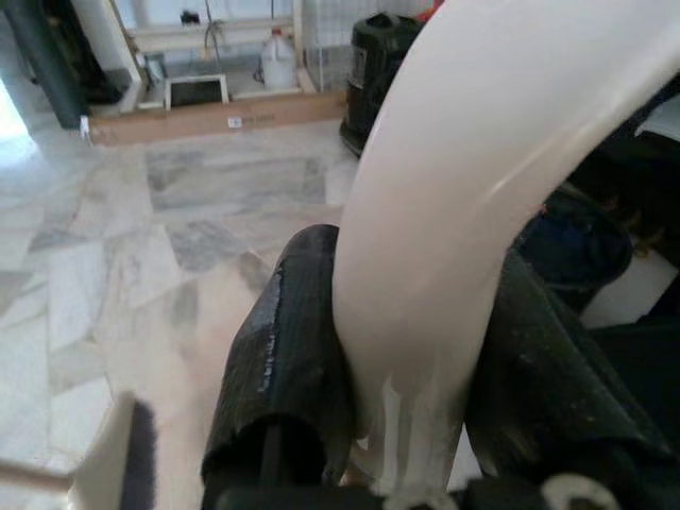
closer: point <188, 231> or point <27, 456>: Point <27, 456>
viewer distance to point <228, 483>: 8.2 cm
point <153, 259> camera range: 112.7 cm
